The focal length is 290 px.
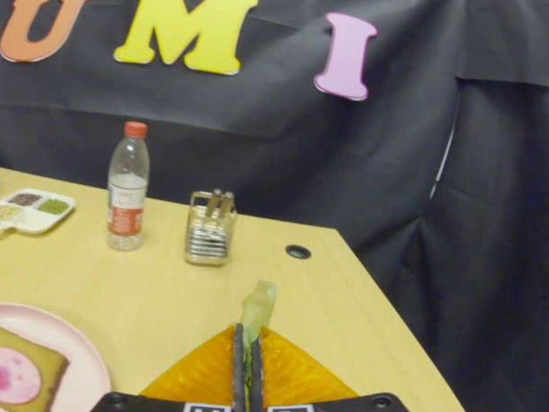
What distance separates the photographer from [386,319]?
1.423ft

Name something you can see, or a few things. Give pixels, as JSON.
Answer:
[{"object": "leafy greens", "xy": [258, 305]}, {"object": "bread", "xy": [13, 373]}]

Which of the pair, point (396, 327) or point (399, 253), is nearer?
point (396, 327)

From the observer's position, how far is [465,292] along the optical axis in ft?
2.178

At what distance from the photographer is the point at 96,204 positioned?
0.550 metres

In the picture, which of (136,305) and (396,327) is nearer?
(136,305)

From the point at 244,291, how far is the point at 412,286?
68.9 centimetres

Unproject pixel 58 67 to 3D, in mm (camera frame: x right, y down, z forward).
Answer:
(-605, -447, 554)

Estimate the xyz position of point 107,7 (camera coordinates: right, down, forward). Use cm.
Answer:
(-46.9, -64.9, 52.6)

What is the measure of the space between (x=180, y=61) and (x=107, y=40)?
0.239 meters

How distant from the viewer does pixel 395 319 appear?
43.8 cm

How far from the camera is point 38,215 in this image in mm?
404

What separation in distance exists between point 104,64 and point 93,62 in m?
0.037

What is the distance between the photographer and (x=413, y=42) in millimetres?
720

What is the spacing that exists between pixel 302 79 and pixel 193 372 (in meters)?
0.804

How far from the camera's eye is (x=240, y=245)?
1.836ft

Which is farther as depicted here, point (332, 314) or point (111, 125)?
point (111, 125)

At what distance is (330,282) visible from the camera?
51.5cm
